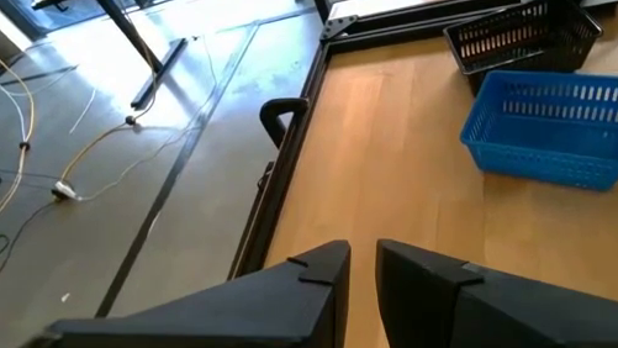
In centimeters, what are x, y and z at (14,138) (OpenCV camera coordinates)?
(-264.9, -31.2, 370.4)

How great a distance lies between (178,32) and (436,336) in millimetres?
4014

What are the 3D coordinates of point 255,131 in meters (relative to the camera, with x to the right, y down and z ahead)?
(-0.311, -0.249, 2.403)

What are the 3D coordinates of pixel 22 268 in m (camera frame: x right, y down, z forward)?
(-1.682, 0.557, 2.386)

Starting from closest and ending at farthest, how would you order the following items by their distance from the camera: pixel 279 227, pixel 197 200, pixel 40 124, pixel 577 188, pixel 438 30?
pixel 577 188, pixel 279 227, pixel 438 30, pixel 197 200, pixel 40 124

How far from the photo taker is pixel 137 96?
328.3 centimetres

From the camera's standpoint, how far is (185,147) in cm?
258.6

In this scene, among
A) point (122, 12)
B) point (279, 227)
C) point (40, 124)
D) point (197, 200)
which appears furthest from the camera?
point (40, 124)

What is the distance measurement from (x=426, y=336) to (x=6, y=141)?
15.072ft

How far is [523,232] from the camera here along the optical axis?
1.278ft

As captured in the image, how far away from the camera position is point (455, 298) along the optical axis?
0.208ft

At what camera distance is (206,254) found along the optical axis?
73.80 inches

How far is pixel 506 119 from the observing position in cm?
48.7

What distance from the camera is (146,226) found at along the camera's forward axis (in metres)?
2.205

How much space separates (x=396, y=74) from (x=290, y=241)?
33.2 centimetres

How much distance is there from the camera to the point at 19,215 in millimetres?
2832

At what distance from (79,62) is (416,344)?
16.290 feet

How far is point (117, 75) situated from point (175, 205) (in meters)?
2.109

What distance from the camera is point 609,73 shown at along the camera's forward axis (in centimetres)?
48.4

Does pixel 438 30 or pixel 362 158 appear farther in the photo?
pixel 438 30

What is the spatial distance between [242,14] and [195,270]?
2416 mm

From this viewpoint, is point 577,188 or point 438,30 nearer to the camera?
point 577,188
